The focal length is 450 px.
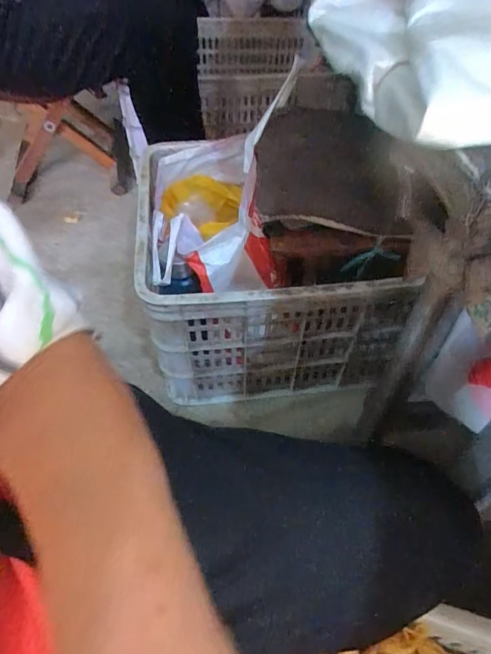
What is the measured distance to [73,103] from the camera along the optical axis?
115.8 centimetres

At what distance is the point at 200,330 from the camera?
2.053ft

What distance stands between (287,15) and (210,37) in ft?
0.994

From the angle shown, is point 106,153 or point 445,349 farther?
point 106,153

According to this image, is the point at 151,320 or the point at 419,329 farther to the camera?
the point at 151,320

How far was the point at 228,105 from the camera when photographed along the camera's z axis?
1.097 metres

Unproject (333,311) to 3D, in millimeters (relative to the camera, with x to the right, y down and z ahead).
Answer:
(124, -22, 631)

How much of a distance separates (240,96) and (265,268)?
55.7 cm

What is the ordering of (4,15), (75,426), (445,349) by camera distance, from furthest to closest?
1. (4,15)
2. (445,349)
3. (75,426)

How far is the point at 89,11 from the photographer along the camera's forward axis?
811 millimetres

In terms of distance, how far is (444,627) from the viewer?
354 millimetres

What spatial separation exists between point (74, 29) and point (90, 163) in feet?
1.232

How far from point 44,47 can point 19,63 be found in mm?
58

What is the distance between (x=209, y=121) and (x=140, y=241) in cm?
71.3

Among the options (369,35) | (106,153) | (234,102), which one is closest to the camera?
(369,35)

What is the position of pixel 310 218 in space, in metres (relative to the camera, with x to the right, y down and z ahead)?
(0.083, -0.137, 0.570)

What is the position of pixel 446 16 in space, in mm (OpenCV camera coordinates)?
(134, -206, 297)

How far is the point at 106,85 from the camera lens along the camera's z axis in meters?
0.889

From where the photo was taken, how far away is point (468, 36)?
28.0cm

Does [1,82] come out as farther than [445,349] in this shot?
Yes

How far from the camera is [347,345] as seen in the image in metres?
0.708

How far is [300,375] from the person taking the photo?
80.3 centimetres

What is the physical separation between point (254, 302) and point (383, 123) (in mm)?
291
